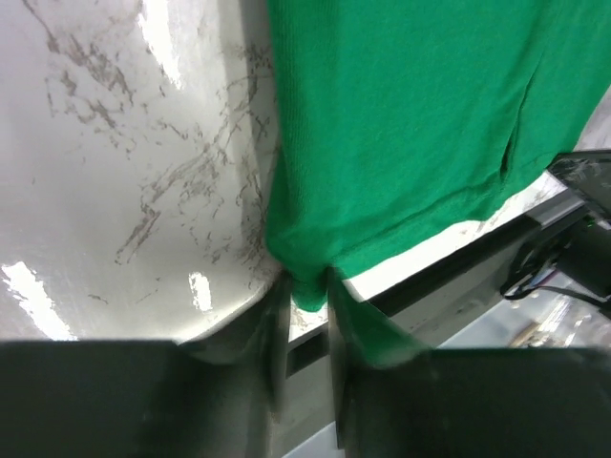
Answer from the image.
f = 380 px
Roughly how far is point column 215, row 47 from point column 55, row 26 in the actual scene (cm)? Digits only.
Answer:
3.0
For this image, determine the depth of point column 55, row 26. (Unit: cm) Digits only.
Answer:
6.5
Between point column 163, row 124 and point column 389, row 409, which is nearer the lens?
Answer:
point column 389, row 409
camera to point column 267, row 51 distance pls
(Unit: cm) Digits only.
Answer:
9.1
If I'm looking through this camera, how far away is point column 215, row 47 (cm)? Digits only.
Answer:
8.3
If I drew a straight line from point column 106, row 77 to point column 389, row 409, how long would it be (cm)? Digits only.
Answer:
7.8
